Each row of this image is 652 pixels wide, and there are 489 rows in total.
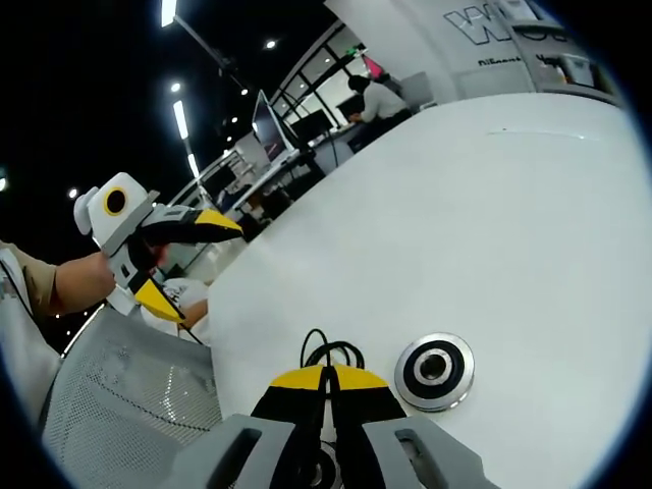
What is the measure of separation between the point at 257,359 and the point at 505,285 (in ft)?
0.73

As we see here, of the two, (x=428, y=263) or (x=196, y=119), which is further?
(x=196, y=119)

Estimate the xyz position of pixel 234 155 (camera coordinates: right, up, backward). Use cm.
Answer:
(-211.7, 231.8, -413.5)

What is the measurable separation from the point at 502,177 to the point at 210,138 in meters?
4.76

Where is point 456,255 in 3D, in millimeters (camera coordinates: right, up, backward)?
(102, 2, -151)

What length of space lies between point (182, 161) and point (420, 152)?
15.330 feet

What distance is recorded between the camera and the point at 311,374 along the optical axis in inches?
3.45

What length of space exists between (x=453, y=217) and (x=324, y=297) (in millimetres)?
151

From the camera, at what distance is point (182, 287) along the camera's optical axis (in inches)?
30.27

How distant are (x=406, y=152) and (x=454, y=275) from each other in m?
0.37

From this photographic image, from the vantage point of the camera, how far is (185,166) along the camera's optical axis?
356.7cm

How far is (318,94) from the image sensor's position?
313.9cm

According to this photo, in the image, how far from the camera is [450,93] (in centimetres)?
133.4

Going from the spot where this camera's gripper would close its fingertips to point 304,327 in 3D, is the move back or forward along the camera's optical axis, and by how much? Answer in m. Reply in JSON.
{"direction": "forward", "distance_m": 0.066}

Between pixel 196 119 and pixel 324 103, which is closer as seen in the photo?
pixel 196 119

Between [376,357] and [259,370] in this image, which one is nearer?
[376,357]

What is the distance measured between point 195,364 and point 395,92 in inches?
99.76

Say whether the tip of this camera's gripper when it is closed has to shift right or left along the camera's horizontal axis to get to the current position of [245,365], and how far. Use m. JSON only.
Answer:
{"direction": "left", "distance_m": 0.092}

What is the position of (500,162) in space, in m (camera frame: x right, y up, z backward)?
(0.226, 0.126, -0.195)

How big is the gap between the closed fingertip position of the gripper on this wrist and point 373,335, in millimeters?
34

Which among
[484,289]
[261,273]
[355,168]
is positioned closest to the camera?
[484,289]

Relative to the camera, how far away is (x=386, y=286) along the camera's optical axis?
173 mm

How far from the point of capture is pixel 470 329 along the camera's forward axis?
10.5 cm

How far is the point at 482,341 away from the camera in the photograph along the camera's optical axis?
9.4 cm

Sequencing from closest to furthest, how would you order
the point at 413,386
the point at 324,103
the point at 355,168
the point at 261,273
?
the point at 413,386, the point at 261,273, the point at 355,168, the point at 324,103

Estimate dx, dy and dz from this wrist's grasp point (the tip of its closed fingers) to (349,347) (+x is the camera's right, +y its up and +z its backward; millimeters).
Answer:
(11, -2, -18)

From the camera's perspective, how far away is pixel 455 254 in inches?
5.99
